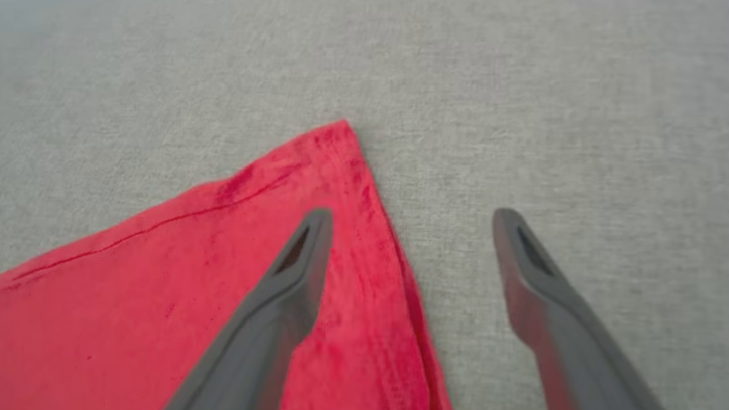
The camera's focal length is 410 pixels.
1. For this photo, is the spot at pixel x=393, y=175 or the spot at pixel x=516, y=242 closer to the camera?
The spot at pixel x=516, y=242 is nearer.
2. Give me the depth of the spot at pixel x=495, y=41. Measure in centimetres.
About 21.8 cm.
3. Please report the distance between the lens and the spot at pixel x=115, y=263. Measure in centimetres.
Somewhere near 20.0 cm.
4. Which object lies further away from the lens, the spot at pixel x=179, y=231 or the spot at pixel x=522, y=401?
My answer is the spot at pixel x=179, y=231.
